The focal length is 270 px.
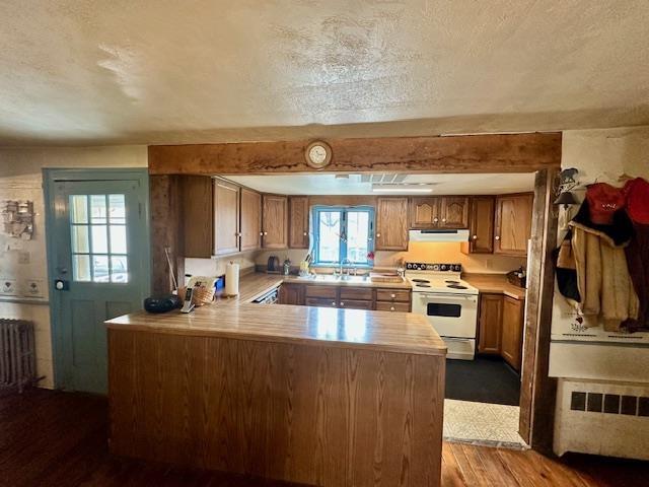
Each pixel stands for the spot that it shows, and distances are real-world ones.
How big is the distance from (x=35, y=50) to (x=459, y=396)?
3.68m

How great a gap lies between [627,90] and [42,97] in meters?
2.85

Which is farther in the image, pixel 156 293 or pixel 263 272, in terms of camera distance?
pixel 263 272

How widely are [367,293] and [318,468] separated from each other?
85.9 inches

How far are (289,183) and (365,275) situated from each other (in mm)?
1841

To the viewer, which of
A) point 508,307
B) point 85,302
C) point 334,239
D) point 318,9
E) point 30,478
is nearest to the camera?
point 318,9

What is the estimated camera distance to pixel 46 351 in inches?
99.7

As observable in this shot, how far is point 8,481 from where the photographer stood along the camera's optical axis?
165 cm

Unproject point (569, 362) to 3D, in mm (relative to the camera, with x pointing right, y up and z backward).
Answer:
(1649, -802, -1840)

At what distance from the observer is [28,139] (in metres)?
2.16

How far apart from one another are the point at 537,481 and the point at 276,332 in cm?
190

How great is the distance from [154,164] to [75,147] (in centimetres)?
80

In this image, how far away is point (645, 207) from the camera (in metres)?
1.63

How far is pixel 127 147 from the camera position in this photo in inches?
88.7

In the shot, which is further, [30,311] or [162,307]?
[30,311]

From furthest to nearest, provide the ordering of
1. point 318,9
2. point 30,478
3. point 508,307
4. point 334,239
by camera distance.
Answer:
point 334,239 > point 508,307 > point 30,478 > point 318,9

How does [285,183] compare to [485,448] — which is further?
[285,183]

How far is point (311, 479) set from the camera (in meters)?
1.67

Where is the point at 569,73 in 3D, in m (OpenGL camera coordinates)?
(0.99, 0.68, -1.10)

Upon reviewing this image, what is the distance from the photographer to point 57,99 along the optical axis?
1440mm

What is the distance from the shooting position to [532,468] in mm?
1817

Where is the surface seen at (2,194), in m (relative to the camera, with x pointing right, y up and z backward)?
(-2.90, 0.44, -2.46)

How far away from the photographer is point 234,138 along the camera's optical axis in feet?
6.48
